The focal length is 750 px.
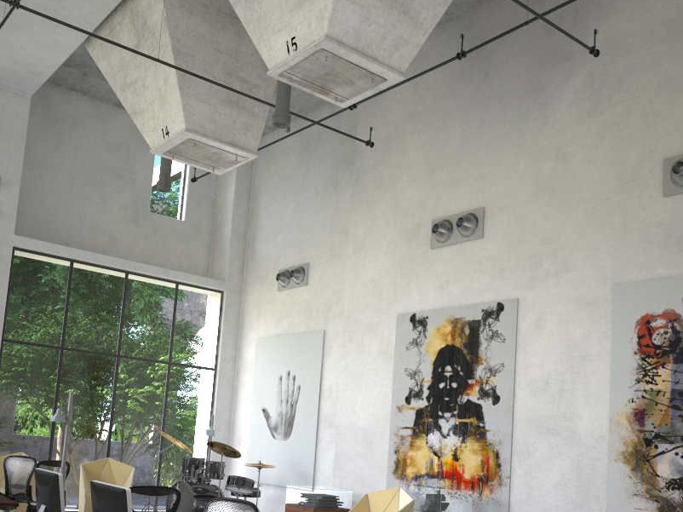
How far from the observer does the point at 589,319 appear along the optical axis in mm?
9353

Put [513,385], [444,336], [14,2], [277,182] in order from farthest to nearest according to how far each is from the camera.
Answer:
[277,182], [444,336], [513,385], [14,2]

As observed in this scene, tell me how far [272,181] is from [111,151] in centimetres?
346

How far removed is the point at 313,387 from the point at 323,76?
6744 millimetres

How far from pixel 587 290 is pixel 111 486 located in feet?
21.4

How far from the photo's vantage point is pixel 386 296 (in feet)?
40.5

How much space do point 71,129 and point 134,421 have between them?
19878 millimetres

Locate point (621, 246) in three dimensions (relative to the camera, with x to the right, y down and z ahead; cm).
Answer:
(338, -10, 927)

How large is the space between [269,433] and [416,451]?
465 cm

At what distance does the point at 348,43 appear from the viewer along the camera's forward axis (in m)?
8.50

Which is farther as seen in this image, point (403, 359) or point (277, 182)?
point (277, 182)

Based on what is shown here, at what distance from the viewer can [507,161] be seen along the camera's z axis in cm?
1099

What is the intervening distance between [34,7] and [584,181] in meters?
8.32

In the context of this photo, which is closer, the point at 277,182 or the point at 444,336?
the point at 444,336

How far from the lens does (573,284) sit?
9.66 m

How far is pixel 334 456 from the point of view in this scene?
492 inches

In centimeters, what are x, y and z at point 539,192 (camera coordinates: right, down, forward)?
(267, -83, 1043)

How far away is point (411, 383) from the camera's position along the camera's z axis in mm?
11430

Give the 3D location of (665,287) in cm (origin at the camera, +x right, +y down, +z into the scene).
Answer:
(368, 37, 868)

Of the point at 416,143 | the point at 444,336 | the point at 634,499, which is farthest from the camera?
the point at 416,143

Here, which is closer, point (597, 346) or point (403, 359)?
point (597, 346)

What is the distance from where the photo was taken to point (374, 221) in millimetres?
13030

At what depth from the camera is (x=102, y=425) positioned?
30.4 metres
